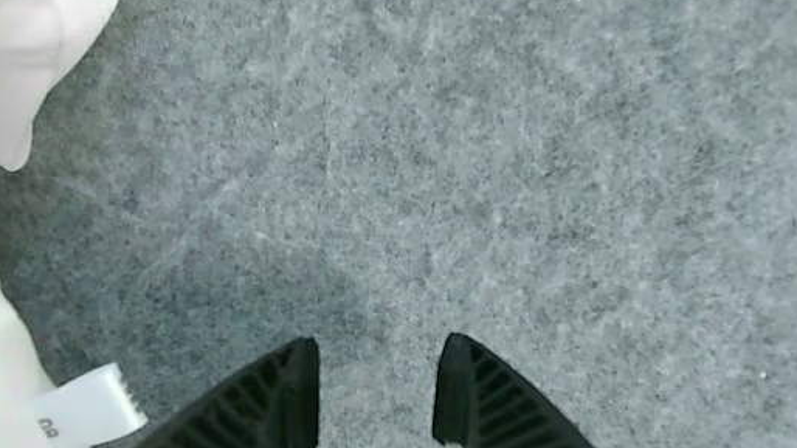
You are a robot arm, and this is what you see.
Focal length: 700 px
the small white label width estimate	0.017 m
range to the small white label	0.130 m
